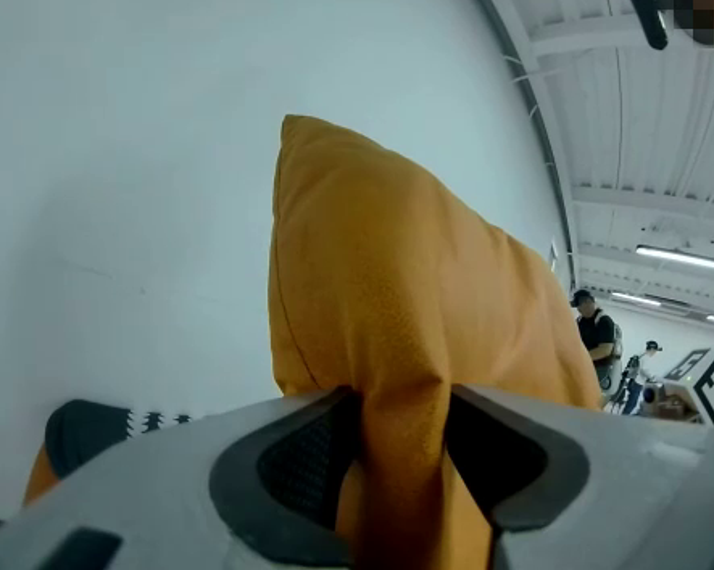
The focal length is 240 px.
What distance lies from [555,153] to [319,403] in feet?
9.690

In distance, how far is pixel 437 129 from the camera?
0.857 metres

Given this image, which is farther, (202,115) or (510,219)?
(510,219)

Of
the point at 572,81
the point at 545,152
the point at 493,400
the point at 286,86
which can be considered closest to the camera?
the point at 493,400

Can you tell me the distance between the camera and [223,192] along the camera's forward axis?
0.488 metres

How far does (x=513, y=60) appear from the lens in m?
1.091

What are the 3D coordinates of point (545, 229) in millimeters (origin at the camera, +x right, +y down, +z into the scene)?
(2237, -655, 2332)

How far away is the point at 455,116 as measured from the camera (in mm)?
910

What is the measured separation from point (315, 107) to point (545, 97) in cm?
200.7

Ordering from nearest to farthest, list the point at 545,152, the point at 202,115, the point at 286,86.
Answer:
the point at 202,115 → the point at 286,86 → the point at 545,152

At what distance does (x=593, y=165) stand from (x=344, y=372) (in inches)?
128.33

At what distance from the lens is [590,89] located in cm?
99.7

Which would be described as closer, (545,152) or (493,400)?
(493,400)

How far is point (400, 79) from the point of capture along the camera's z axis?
2.257 ft

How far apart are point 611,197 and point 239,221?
3.639m

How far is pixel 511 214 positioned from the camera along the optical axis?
152.2 cm

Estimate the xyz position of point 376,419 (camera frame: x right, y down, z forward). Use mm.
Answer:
(7, 58, 99)

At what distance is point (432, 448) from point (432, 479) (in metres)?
0.018

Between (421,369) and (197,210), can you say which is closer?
(421,369)

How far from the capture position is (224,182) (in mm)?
485

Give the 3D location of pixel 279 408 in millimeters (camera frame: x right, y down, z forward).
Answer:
(-30, 46, 86)

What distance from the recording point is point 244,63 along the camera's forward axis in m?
0.423

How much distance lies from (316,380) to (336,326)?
0.030 m
